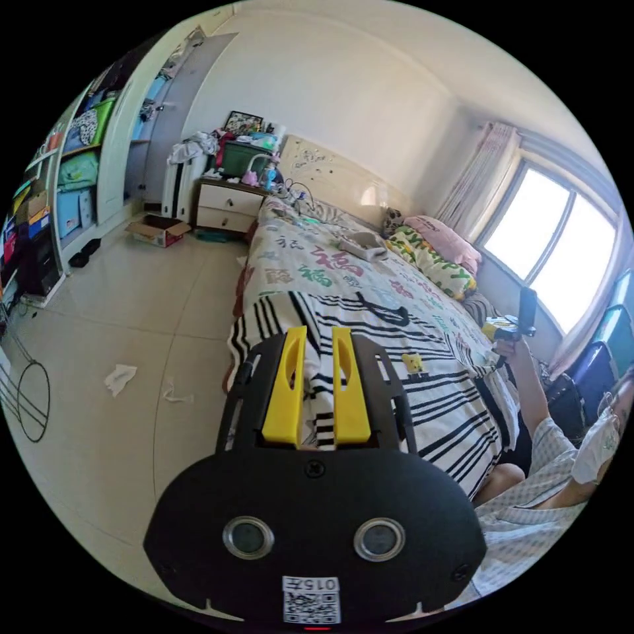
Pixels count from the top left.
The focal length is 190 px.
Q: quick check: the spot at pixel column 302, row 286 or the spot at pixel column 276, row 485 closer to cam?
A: spot at pixel column 276, row 485
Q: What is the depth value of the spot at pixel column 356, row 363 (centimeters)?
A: 9.2
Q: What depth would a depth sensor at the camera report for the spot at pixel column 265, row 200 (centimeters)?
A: 120.7
